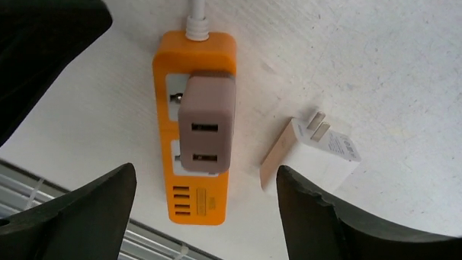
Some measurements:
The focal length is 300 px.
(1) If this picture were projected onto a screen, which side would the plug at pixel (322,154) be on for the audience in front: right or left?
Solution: right
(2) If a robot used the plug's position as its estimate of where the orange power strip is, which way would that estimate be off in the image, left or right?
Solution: right
